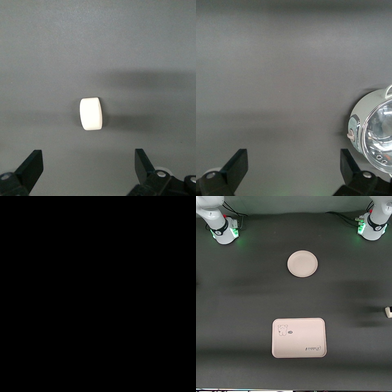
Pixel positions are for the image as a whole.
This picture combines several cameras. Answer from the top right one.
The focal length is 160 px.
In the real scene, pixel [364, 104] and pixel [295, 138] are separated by 27.5 centimetres, point to point.
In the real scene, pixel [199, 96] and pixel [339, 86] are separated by 50.9 centimetres, point to point.
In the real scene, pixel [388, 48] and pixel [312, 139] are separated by 42.0 centimetres, point to point.
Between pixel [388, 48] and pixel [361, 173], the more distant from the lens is pixel [388, 48].
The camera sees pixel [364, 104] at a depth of 49.2 centimetres.
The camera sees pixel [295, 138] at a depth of 60.0 centimetres.
